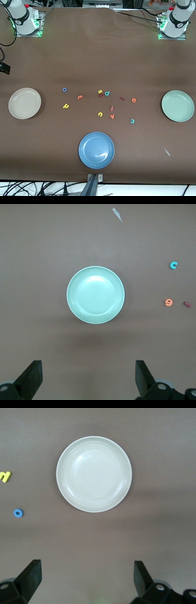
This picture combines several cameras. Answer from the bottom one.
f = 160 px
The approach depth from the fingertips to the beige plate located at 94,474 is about 286 mm.
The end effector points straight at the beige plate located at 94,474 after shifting 0 mm right and 116 mm up.
